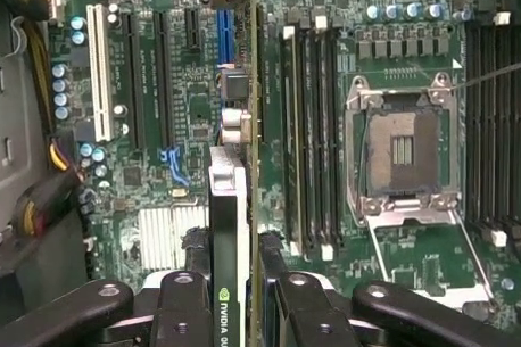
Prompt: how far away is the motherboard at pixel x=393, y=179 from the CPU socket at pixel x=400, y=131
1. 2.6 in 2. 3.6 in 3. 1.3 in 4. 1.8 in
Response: 3

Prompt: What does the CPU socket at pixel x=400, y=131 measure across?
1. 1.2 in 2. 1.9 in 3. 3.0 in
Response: 3

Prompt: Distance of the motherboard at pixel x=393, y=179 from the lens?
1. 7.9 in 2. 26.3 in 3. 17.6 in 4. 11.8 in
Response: 4

